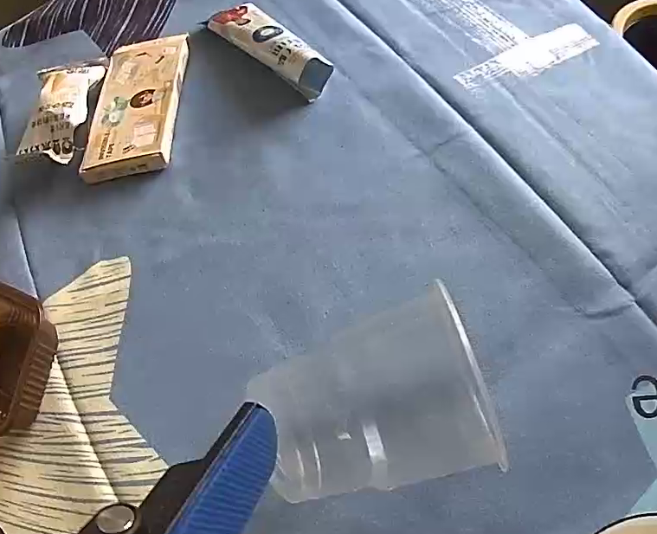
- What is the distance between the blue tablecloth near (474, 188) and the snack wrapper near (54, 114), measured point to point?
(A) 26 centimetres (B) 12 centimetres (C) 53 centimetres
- A
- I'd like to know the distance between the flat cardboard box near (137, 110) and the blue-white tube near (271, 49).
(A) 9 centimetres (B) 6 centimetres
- A
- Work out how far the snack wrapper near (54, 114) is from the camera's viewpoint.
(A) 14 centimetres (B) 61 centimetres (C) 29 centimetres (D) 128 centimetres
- C
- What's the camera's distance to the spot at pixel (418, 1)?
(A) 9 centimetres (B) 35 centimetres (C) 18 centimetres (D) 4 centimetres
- B
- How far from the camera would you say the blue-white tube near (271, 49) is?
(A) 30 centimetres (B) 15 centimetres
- A
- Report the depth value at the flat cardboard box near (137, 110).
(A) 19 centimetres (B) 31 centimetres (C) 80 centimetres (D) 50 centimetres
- B
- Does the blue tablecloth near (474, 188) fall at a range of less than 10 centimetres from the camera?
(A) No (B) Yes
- A
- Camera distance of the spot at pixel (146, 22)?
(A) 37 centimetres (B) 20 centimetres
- A
